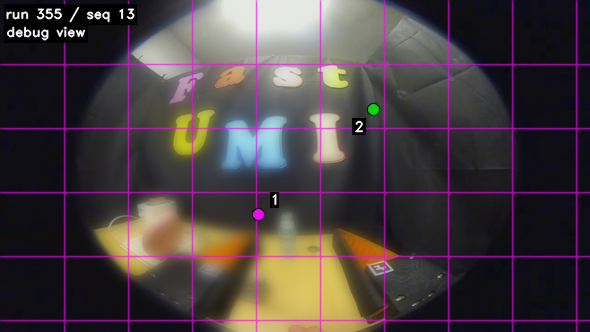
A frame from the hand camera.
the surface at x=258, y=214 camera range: 69.0 cm.
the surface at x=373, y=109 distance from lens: 71.6 cm.
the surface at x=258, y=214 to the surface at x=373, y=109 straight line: 89.4 cm.
